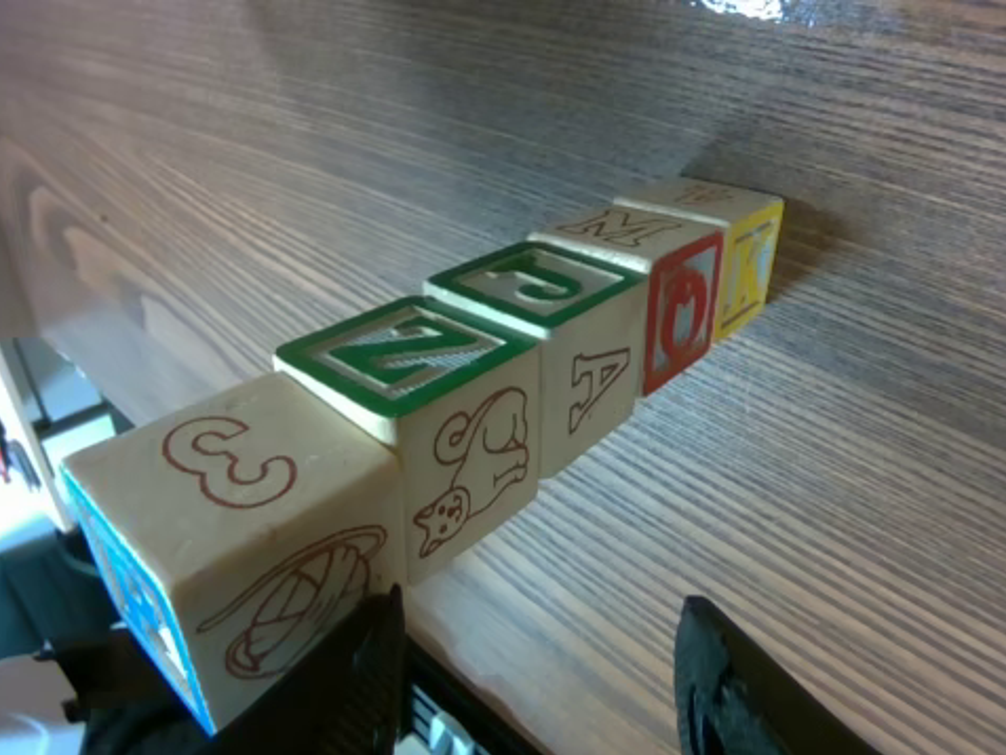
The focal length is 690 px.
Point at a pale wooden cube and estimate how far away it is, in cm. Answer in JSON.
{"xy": [416, 368], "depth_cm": 9.8}
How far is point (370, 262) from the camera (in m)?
0.28
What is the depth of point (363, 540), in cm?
8.6
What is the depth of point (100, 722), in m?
0.32
